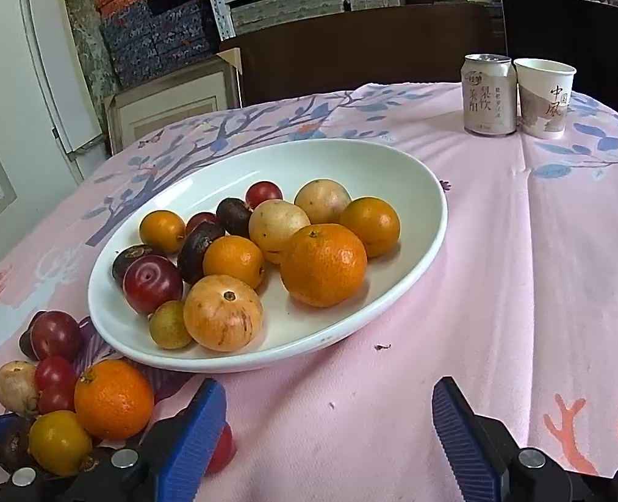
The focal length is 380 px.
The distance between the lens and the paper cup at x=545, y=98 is 12.6 inches.
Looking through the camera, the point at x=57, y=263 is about 13.9 inches away.
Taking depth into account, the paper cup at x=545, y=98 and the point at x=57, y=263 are 22.0 inches apart.
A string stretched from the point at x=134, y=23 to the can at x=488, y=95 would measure 60.1 inches.
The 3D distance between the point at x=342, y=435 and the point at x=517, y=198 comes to 8.9 inches.
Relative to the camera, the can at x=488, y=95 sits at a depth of 13.8 inches.
